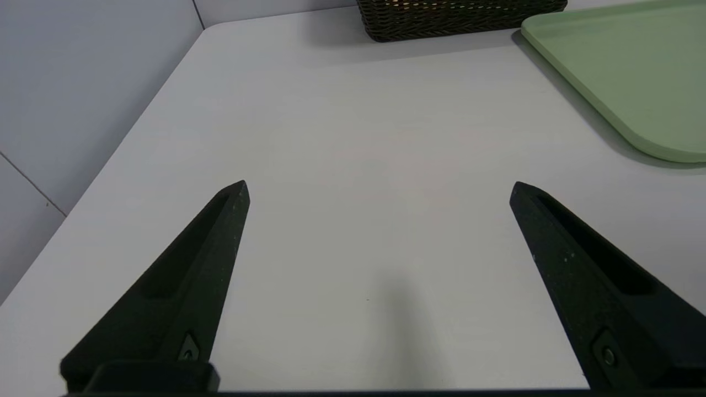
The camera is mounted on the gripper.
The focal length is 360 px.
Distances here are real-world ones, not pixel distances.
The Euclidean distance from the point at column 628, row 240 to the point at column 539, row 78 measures 20 cm.
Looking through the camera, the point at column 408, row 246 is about 22 cm away.
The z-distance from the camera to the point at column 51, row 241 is 26 cm.
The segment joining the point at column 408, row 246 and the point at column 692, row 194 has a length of 18 cm.
